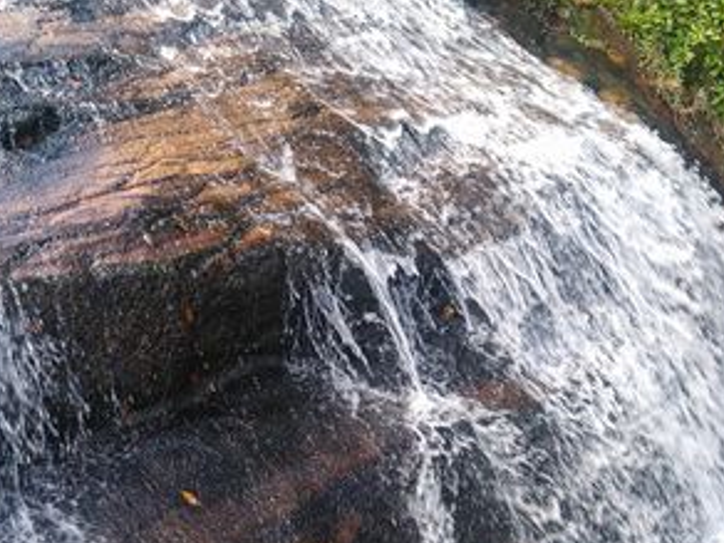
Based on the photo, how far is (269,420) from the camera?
15.3 ft

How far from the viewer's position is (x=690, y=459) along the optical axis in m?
5.50

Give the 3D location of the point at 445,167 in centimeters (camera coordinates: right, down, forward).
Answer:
(37, -46, 579)

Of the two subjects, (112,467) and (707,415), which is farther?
(707,415)

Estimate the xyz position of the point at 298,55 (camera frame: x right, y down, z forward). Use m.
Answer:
(-0.32, -1.05, 6.29)

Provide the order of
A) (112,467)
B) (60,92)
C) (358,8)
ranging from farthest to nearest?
(358,8), (60,92), (112,467)

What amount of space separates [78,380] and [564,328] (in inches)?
86.5

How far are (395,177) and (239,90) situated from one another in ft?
2.82

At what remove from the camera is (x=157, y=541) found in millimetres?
4167

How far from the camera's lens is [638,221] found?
6.15 meters

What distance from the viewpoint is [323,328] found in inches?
196

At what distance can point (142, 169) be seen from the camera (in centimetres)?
515

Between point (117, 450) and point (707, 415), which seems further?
point (707, 415)

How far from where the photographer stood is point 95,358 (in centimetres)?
448

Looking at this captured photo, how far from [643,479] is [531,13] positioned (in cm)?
306

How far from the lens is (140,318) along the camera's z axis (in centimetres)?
457

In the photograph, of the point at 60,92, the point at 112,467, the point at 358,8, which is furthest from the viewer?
the point at 358,8

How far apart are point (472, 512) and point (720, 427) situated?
5.14 ft

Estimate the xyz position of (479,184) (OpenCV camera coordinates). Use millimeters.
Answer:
(518, -382, 5762)

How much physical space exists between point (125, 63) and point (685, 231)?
2.81 m

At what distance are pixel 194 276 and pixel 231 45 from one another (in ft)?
6.27

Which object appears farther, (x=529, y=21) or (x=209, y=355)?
(x=529, y=21)

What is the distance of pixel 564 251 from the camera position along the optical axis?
5.76 m
